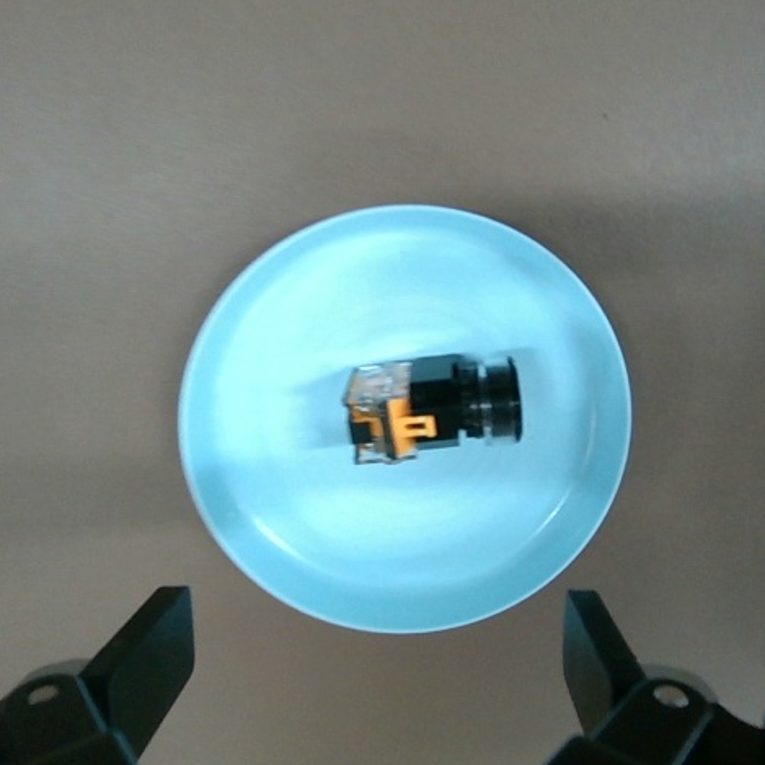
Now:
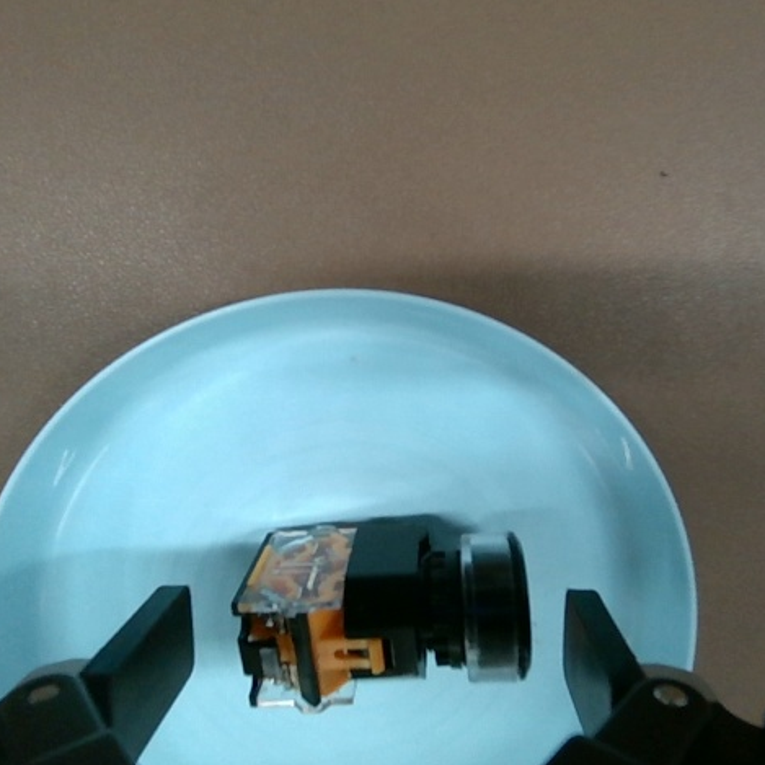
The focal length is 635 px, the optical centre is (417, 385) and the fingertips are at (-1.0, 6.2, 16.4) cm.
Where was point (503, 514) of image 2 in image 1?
[504, 351]
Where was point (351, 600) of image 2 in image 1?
[413, 394]
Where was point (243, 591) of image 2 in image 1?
[347, 393]
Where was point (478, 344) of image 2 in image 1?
[485, 239]
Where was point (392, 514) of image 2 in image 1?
[431, 354]
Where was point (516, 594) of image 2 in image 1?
[512, 391]
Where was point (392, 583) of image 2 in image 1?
[437, 384]
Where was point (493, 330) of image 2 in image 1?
[494, 228]
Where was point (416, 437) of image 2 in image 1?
[447, 303]
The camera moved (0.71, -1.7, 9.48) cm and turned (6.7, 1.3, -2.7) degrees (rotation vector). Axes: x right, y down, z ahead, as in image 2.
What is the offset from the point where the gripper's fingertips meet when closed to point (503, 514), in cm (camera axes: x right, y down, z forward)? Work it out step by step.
Same point in image 1: (504, 351)
Lens distortion: small
With the camera's turn undone = (504, 351) rotated by (-6.7, -1.3, 2.7) degrees = (489, 429)
Parallax in y = 429 − 514 = -85 px
Pixels from centre = 429 − 385 = 44 px
Depth = (focal length × move down − pixels from centre × move ahead) / parallax = (635 × (-1.7) − 44 × 9.48) / (-85) = (-1079.5 − 417.12) / (-85) = -1496.62 / (-85) = 17.6 cm
Right of the camera = (x − centre x) × depth / focal length = (503 − 417) × 17.6 / 635 = 2.4 cm
Down from the camera = (y − centre y) × depth / focal length = (514 − 385) × 17.6 / 635 = 3.6 cm
Offset = (right, down, depth) − fingertips = (2.4, 3.6, 17.6) − (-1.0, 6.2, 16.4) = (3.4, -2.6, 1.2) cm
Between the fingers? no
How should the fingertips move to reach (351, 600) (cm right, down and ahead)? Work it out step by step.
Same point in image 1: (413, 394)
Lens distortion: small
With the camera's turn undone = (413, 394) rotated by (-6.7, -1.3, 2.7) degrees = (396, 468)
Parallax in y = 468 − 600 = -132 px
Pixels from centre = 468 − 385 = 83 px
Depth = (focal length × move down − pixels from centre × move ahead) / parallax = (635 × (-1.7) − 83 × 9.48) / (-132) = (-1079.5 − 786.84) / (-132) = -1866.34 / (-132) = 14.1 cm
Right of the camera = (x − centre x) × depth / focal length = (351 − 417) × 14.1 / 635 = -1.5 cm
Down from the camera = (y − centre y) × depth / focal length = (600 − 385) × 14.1 / 635 = 4.8 cm
Offset = (right, down, depth) − fingertips = (-1.5, 4.8, 14.1) − (-1.0, 6.2, 16.4) = (-0.5, -1.4, -2.3) cm
Between the fingers? maybe
